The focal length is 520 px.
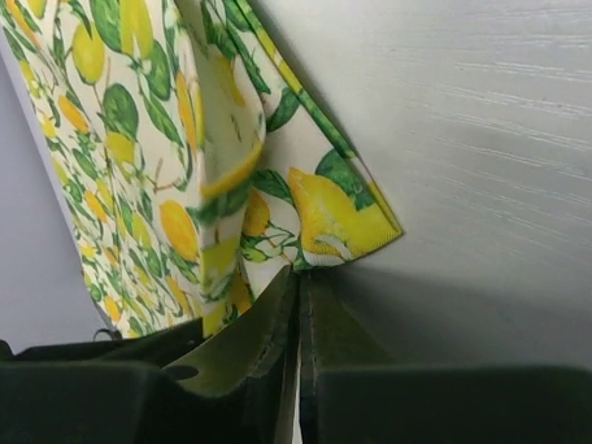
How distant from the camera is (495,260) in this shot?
91 mm

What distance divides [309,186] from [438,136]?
1.56 inches

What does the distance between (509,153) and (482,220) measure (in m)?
0.015

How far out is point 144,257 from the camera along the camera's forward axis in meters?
0.231

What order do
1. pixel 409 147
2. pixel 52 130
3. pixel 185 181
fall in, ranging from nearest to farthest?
pixel 409 147 → pixel 185 181 → pixel 52 130

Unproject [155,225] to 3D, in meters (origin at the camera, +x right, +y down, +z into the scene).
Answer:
(-0.053, 0.001, 0.197)

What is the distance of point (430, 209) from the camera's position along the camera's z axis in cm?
10.0

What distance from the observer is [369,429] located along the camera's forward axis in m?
0.031

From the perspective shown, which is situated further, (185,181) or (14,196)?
(14,196)

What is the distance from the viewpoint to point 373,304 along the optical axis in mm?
131

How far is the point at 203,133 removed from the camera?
0.126 m

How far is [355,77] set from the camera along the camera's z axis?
0.103 metres

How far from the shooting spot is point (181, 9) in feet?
0.447

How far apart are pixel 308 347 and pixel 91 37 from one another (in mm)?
154

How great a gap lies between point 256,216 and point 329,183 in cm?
3.5

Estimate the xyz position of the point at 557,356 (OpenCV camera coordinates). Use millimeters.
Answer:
(46, 23, 87)

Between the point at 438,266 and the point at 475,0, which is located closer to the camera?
the point at 475,0

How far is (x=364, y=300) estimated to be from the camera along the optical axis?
0.133 meters

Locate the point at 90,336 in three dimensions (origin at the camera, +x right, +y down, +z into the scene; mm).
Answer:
(-360, 201, 921)

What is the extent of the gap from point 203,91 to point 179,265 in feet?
0.270

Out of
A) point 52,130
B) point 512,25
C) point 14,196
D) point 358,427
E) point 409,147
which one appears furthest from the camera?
point 14,196

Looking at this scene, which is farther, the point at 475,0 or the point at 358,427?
the point at 475,0
